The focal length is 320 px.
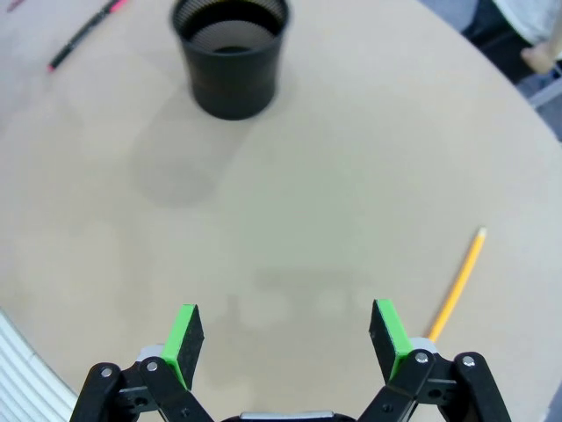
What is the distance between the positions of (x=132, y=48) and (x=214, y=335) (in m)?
0.291

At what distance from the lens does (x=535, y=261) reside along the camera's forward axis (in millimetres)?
290

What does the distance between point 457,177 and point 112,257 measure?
0.337m

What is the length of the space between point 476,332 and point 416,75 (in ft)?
0.921

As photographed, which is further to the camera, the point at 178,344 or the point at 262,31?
the point at 262,31

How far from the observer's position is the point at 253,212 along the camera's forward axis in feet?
0.868

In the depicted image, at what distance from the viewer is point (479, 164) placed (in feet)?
0.972

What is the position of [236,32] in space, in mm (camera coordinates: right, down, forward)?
(-39, -164, 247)

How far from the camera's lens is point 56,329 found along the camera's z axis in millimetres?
231

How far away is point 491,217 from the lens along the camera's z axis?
11.40 inches

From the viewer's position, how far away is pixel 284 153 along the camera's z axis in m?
0.274

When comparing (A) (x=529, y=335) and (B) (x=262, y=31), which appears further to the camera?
(A) (x=529, y=335)

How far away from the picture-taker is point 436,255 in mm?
277

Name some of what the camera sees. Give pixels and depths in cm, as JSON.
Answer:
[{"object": "pen holder", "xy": [231, 54], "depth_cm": 17.7}, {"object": "yellow pencil", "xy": [459, 283], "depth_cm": 27.0}]

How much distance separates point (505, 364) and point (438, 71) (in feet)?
1.124

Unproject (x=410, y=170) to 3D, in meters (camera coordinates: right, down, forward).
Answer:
(0.123, -0.046, 0.285)

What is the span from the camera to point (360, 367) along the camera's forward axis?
256 millimetres

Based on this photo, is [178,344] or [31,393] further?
[31,393]
